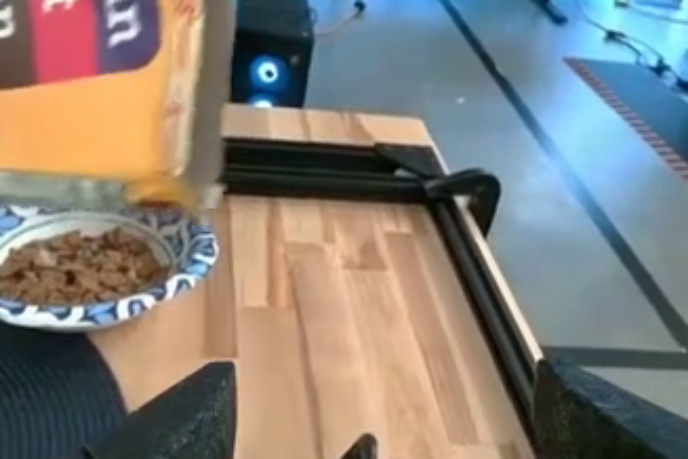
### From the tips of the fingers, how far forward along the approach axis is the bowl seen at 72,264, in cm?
37 centimetres.

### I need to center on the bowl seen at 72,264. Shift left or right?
Left.

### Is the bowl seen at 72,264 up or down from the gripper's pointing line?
Down.

